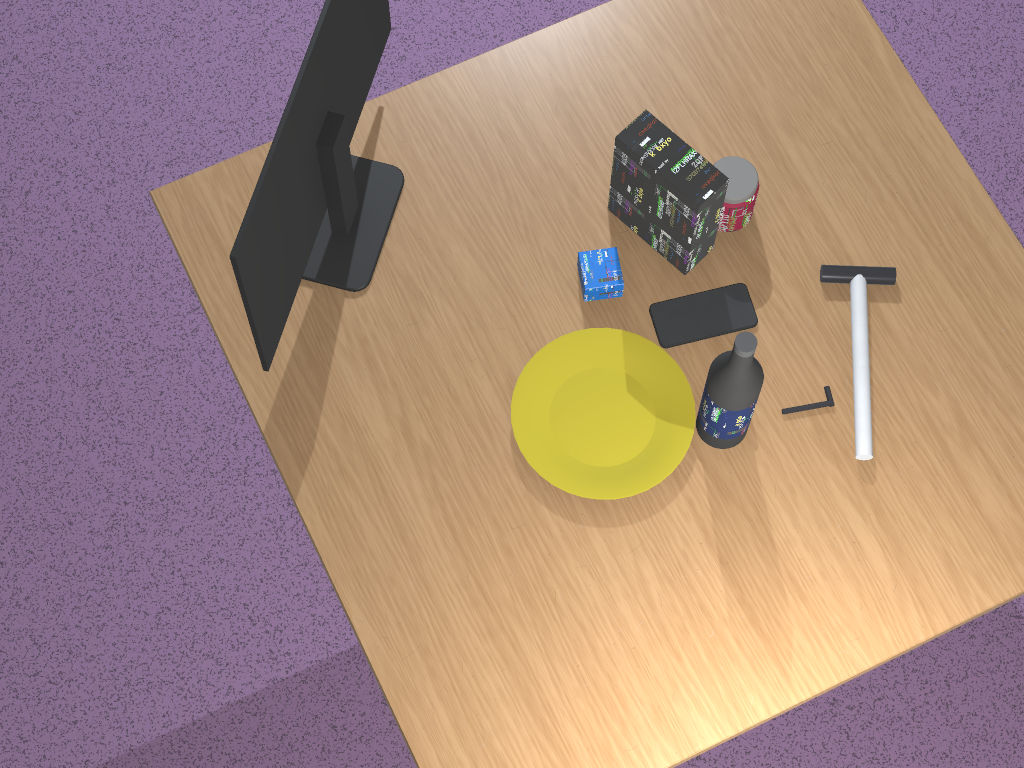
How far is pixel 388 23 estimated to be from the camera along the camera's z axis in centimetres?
291.8

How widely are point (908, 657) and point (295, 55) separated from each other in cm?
169.5

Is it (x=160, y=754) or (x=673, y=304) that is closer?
(x=673, y=304)

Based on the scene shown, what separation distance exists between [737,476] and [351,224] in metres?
0.696

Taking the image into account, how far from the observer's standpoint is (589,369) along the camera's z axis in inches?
111.06

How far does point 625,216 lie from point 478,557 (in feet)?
1.885

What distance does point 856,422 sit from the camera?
277.5 cm

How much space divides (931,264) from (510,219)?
0.641 metres

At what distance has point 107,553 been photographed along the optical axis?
3.481 m

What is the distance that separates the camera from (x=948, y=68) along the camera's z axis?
3.880 m

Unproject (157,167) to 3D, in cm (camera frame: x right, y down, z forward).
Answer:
(-70.1, -42.8, 378.5)

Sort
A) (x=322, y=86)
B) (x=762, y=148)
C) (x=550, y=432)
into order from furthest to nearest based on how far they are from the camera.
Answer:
1. (x=762, y=148)
2. (x=550, y=432)
3. (x=322, y=86)

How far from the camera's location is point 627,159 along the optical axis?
9.006ft

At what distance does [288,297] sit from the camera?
8.966ft

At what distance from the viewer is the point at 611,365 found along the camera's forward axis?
2.822 meters

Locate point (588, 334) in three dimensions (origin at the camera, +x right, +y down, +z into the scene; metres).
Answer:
(0.113, -0.073, 2.824)
